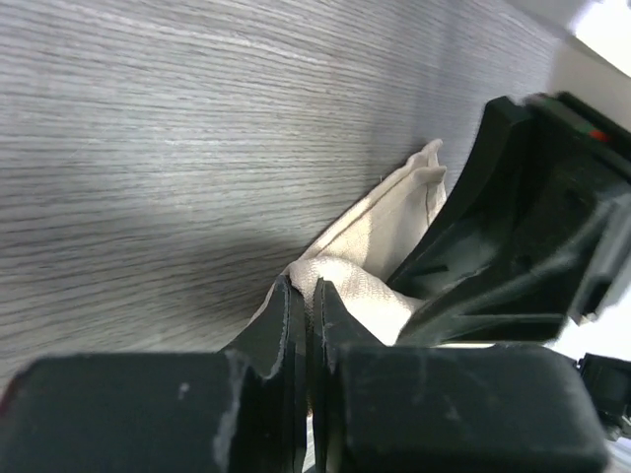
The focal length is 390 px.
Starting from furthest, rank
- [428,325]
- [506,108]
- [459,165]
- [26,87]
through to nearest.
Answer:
[459,165] → [428,325] → [506,108] → [26,87]

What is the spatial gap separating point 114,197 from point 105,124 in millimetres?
21

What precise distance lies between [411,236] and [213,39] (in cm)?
15.8

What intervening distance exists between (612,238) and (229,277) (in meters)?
0.144

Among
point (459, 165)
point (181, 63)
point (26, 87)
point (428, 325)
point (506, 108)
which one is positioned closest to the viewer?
point (26, 87)

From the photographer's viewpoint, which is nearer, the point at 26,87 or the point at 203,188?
the point at 26,87

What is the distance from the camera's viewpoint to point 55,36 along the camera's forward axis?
95 millimetres

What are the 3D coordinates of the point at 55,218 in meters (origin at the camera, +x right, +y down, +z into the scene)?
(-0.072, -0.006, 0.105)

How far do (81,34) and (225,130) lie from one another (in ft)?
0.160

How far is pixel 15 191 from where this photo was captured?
9.8 centimetres

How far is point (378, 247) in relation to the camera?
214 mm

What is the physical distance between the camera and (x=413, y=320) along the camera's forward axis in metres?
0.191

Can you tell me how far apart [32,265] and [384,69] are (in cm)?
16.3

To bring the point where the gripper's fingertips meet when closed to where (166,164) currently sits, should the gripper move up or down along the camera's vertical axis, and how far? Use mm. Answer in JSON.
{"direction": "up", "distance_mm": 42}

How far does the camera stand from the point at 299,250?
176 millimetres

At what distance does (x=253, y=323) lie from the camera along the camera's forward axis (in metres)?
0.095

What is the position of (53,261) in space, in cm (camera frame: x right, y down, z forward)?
(-7.4, 0.6, 10.8)

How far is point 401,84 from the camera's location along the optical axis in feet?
0.652

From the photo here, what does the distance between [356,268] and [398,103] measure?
0.294 ft

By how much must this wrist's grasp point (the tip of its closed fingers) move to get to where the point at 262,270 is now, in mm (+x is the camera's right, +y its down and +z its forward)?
(-19, -5, 15)

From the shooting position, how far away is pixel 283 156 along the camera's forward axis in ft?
0.512

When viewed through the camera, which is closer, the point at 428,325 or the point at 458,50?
the point at 428,325

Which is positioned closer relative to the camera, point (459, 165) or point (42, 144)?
point (42, 144)

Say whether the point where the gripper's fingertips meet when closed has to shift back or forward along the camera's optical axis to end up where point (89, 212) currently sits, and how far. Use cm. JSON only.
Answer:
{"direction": "back", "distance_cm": 3.8}

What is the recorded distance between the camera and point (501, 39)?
263 mm

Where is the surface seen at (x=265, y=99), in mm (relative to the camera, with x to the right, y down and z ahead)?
(-19, -52, 143)

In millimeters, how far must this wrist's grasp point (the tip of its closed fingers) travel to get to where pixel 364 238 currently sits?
65
